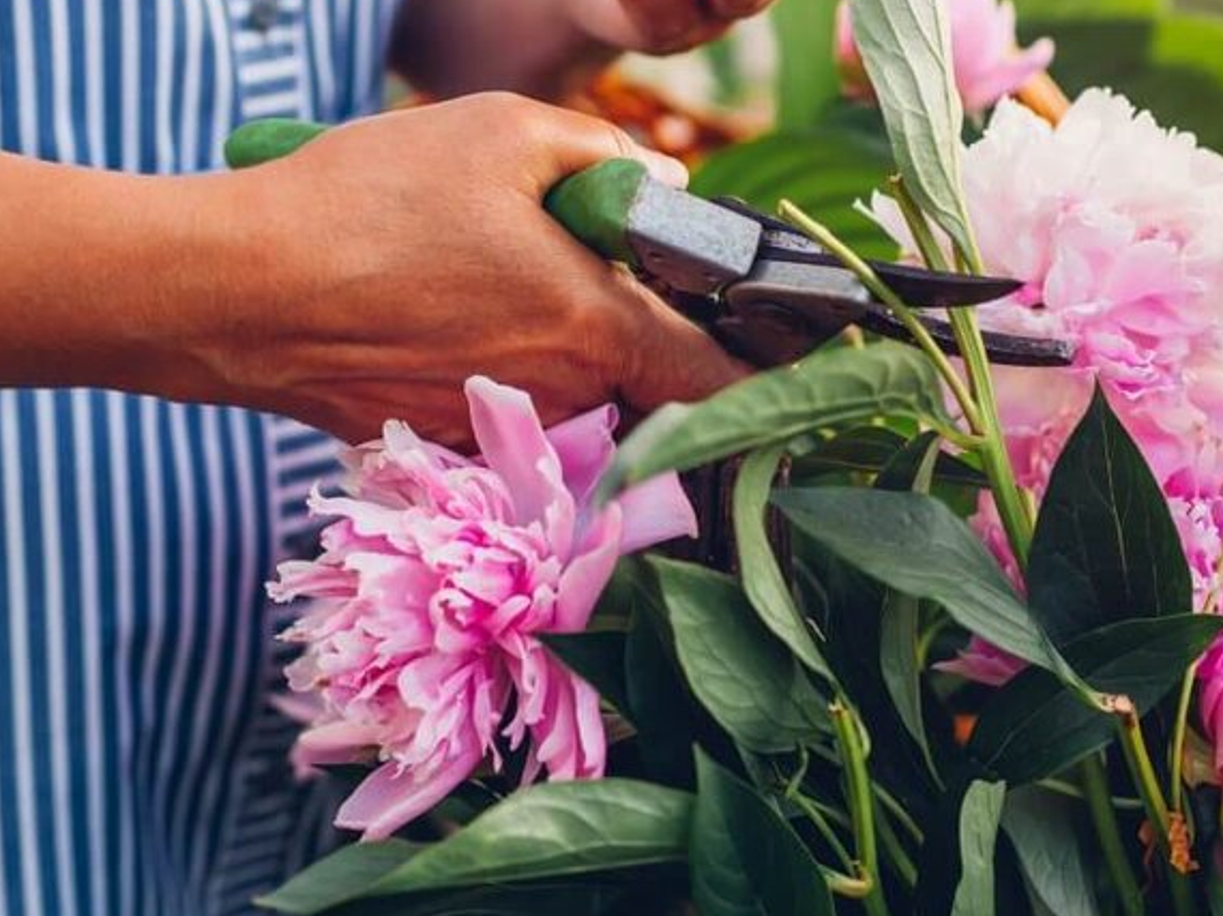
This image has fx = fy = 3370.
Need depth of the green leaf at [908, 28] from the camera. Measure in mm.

Approximately 776 mm

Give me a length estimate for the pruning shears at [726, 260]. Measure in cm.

Approximately 20.1 cm

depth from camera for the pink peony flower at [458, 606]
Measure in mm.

Approximately 766 mm

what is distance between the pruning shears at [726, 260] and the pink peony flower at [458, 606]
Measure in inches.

Approximately 4.0 in

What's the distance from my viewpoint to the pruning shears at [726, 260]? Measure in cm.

Approximately 78.8 cm

